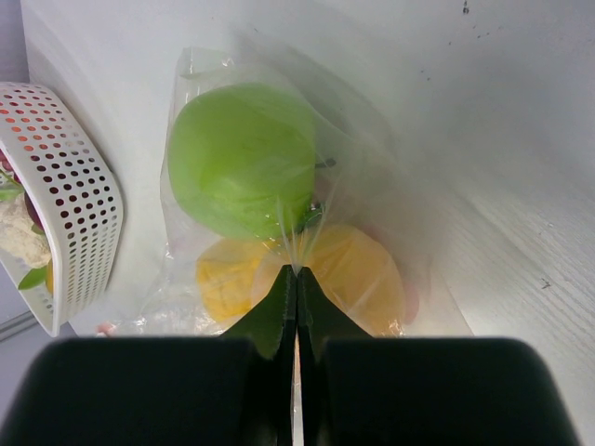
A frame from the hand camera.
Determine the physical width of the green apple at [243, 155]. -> 2.7 inches
